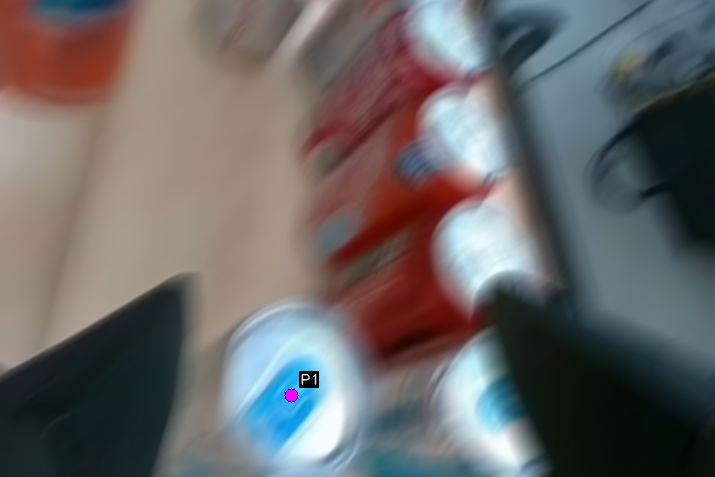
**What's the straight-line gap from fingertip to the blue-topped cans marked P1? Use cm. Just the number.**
7.2

